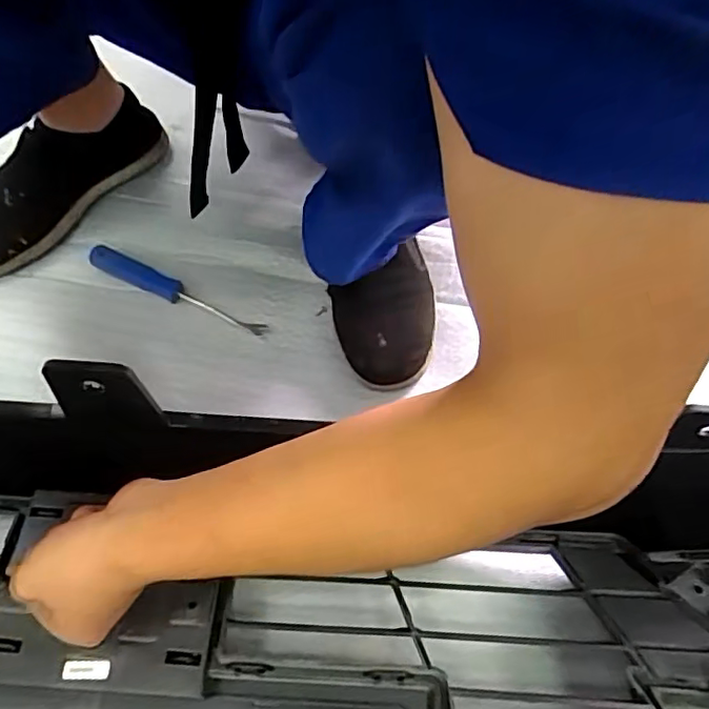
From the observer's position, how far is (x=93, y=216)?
63.3cm

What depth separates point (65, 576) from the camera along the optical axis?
1.044 feet

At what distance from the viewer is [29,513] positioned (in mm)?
427

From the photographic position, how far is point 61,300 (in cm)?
58.5

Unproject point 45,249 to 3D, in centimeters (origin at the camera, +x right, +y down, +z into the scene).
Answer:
(-31.7, -10.8, 60.4)

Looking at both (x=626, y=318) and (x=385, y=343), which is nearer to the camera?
(x=626, y=318)

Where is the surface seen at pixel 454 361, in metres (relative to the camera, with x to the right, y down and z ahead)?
(0.143, 0.010, 0.838)

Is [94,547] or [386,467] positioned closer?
[386,467]

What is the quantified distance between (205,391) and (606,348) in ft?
1.409

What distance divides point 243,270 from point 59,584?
0.359 meters

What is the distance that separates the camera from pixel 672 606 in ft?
1.253

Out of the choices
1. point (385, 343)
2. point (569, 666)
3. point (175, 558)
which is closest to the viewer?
point (175, 558)

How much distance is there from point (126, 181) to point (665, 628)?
2.131 feet

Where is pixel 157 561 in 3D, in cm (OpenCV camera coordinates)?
(-10.0, 10.5, 29.9)

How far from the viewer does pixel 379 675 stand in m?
0.374

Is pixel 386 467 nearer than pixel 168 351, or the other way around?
pixel 386 467

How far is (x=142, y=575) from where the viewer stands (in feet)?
0.987

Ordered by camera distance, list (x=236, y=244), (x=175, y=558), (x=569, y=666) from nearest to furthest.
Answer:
(x=175, y=558) < (x=569, y=666) < (x=236, y=244)

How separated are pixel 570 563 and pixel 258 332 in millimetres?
325

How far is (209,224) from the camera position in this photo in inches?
24.87

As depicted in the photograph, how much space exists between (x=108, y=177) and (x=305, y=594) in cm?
47.8

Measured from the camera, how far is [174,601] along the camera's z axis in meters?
0.397

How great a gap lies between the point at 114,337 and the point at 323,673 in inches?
14.21
